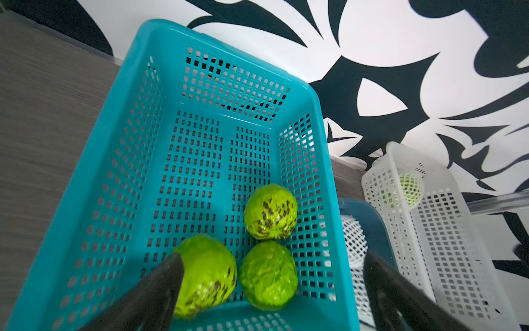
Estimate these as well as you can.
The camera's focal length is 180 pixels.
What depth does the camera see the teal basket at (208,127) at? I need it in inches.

12.4 inches

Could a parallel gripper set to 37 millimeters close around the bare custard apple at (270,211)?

nope

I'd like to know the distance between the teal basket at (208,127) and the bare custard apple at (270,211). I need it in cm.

17.5 centimeters

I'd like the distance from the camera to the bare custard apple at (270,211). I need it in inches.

9.1 inches

